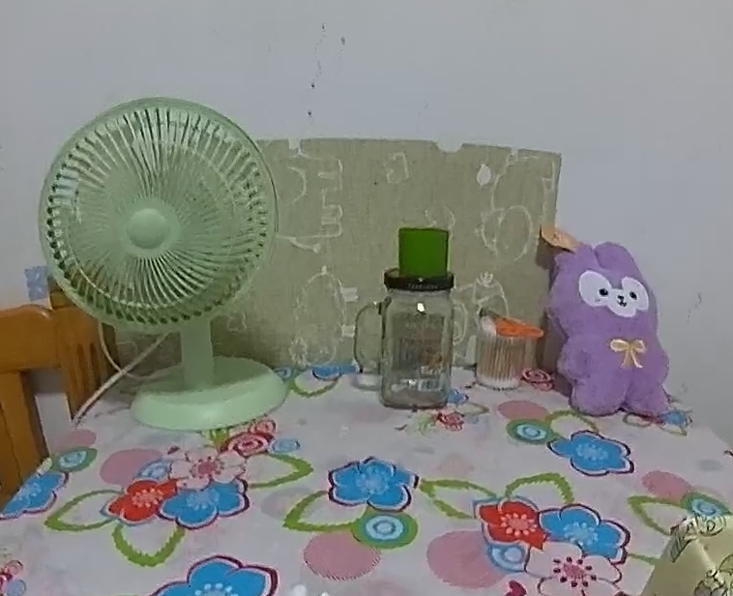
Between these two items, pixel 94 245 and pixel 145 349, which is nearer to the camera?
pixel 94 245

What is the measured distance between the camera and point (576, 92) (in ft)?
2.235

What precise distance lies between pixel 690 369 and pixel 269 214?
618mm

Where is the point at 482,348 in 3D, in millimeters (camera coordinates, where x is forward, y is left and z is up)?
(681, -133, -56)

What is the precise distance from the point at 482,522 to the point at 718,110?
0.645 meters

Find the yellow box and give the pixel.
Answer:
(728, 594)

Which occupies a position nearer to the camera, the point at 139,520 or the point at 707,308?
the point at 139,520

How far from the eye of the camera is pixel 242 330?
73.8 cm

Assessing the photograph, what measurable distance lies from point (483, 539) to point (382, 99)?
505mm

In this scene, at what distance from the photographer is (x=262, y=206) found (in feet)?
1.669

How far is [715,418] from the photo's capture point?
78.1cm

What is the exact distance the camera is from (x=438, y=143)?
696mm

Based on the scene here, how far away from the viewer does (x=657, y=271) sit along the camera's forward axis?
2.405 ft

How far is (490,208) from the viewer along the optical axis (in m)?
0.715

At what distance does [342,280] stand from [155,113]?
1.086 feet

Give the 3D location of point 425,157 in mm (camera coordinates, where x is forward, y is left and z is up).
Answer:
(700, -68, 171)

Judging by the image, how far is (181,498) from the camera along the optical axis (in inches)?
17.42

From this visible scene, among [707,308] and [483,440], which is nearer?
[483,440]
